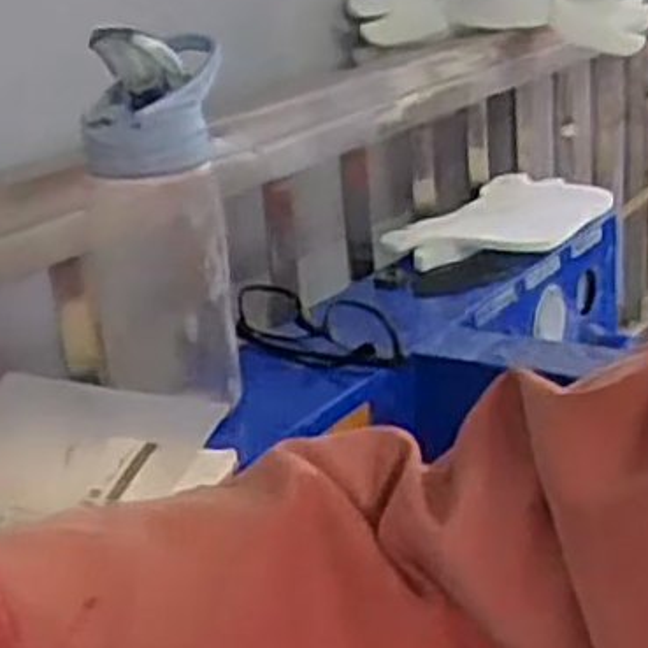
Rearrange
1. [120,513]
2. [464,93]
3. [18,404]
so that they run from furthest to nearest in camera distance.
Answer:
[464,93], [18,404], [120,513]

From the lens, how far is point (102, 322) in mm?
716

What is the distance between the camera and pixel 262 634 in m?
0.368

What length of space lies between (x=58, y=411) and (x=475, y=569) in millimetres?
288

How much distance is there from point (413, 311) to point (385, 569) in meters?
0.447

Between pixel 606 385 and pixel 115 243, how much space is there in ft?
1.230

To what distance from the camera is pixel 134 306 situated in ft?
2.331

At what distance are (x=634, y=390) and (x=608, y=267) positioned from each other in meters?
0.678

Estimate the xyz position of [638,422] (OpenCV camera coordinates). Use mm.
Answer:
(91, 29, 335)

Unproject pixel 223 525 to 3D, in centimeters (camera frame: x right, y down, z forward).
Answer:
(-3.3, 6.7, 38.4)

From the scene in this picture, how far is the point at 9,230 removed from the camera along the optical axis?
60.8cm

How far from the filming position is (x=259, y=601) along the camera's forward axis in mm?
371

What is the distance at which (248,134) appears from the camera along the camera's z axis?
2.473 feet

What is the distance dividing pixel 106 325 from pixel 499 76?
478mm

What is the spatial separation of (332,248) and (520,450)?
0.733 m

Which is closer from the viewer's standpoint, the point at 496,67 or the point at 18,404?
the point at 18,404

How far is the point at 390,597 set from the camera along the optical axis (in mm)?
374

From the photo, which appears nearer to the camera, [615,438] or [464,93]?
[615,438]

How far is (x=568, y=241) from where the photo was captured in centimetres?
91.7

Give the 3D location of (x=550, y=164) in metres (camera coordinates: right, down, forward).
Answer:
(0.239, -0.168, 1.227)

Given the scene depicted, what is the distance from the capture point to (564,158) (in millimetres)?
1257

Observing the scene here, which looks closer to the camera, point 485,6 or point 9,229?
point 9,229

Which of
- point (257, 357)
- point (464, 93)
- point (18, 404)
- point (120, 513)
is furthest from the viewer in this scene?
point (464, 93)
